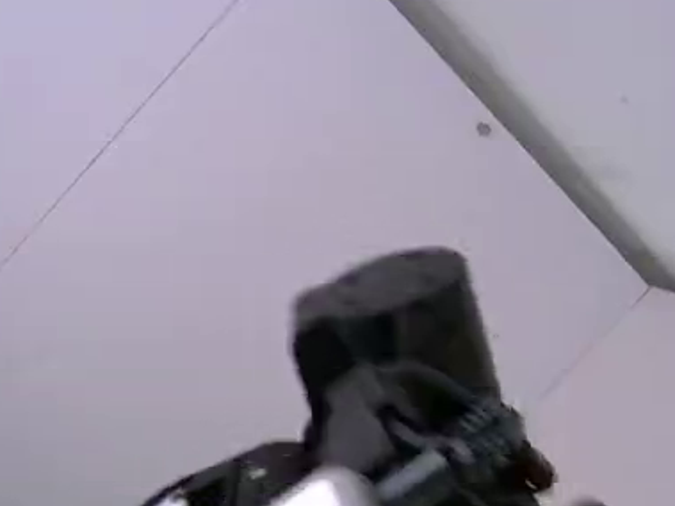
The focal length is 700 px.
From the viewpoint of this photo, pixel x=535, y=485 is 246mm away.
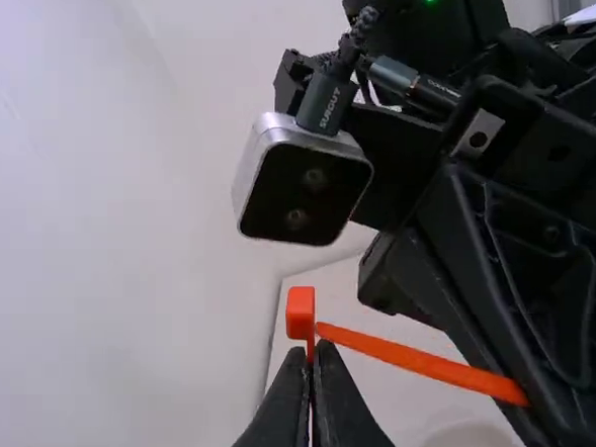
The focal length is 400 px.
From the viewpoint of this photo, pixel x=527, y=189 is 135mm away.
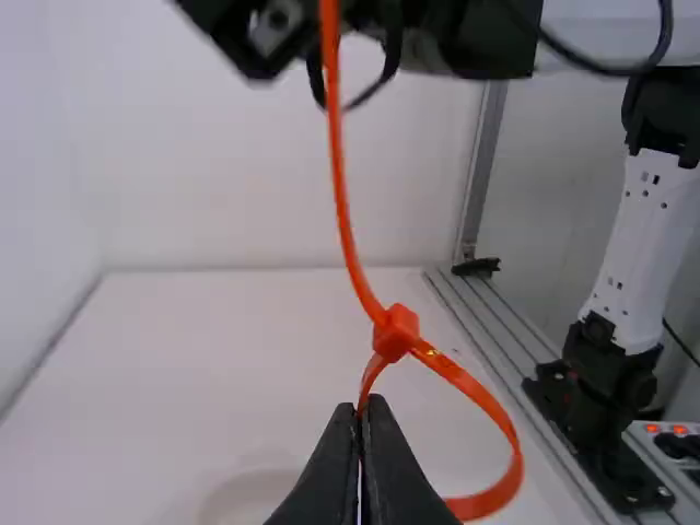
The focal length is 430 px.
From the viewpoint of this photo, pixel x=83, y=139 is 773mm away.
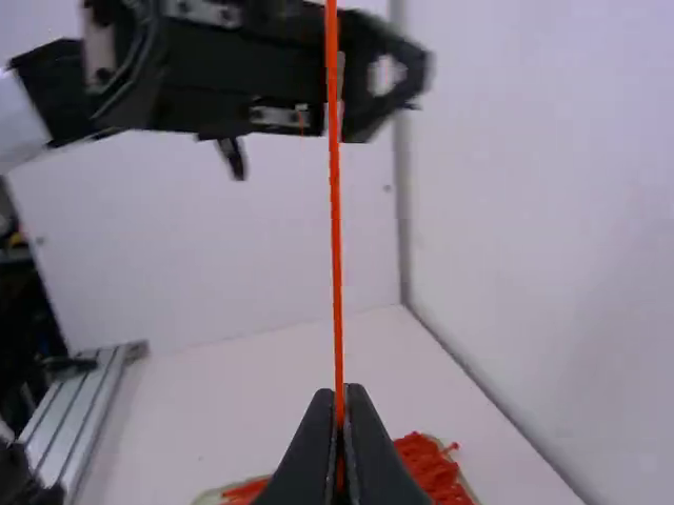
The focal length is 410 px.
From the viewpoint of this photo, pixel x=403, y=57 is 173mm away.
